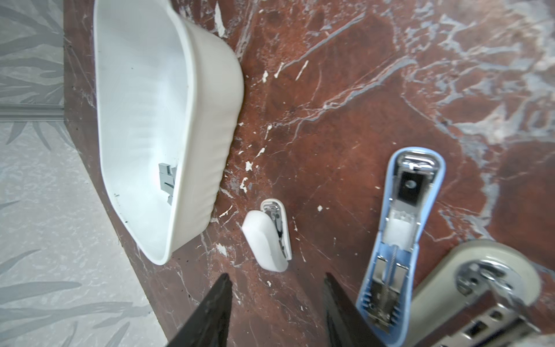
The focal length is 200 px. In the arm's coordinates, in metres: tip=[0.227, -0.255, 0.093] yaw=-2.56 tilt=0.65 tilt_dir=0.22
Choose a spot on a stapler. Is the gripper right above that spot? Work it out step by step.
Stapler: at (402, 240)
Spot straight below the gripper: (334, 215)
Gap right in the image ≈ 0.049 m
Gap up in the image ≈ 0.003 m
Image right, in the arm's axes = (cos(yaw), sin(yaw)) = (cos(-2.56), sin(-2.56)) = (-0.836, -0.549)
Image up, in the arm's axes = (-sin(yaw), cos(yaw)) = (0.549, -0.836)
Move = gap right × image right + gap up × image up = 0.049 × (-0.836, -0.549) + 0.003 × (0.549, -0.836) = (-0.039, -0.029) m
Goal = tip + move = (0.227, -0.255) + (-0.039, -0.029) = (0.188, -0.284) m
Length of the move = √((-0.039)² + (-0.029)²) = 0.049 m
Lined up (within 0.02 m)? 0.049 ≥ 0.02, so no
